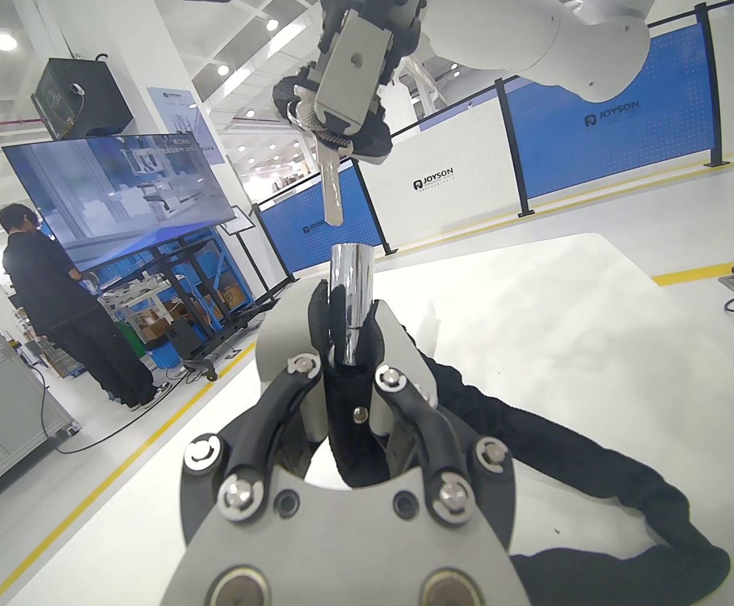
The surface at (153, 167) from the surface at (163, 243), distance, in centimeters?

59.7 centimeters

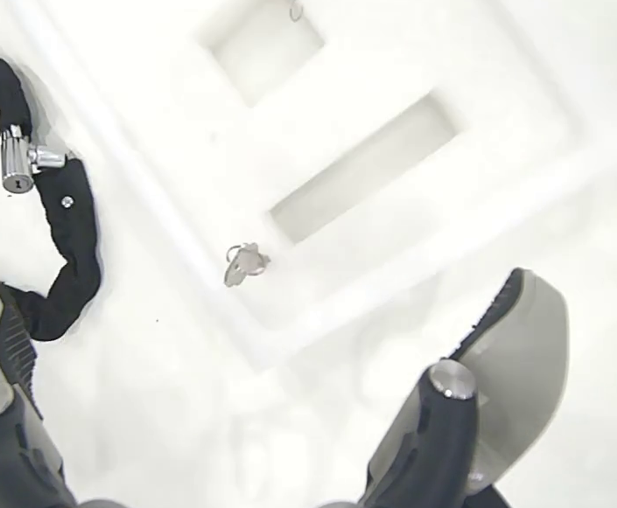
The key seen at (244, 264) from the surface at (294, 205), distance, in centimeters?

4.0 centimeters

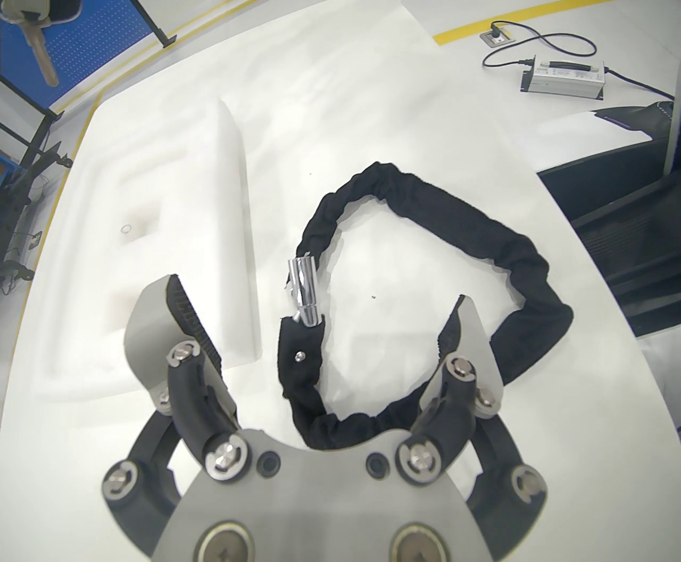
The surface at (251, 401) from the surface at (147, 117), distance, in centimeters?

48.9 centimeters

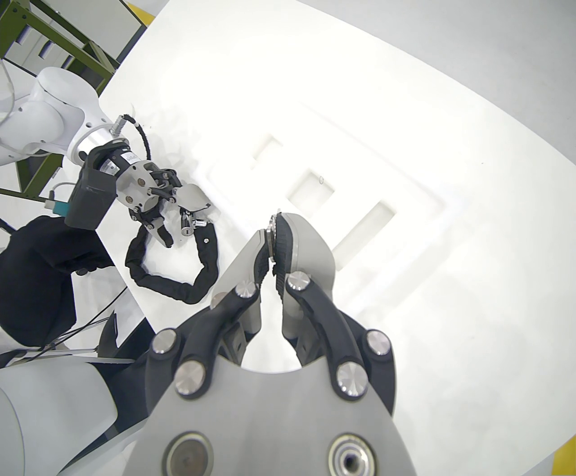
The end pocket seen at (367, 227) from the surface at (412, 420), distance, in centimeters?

24.1 centimeters

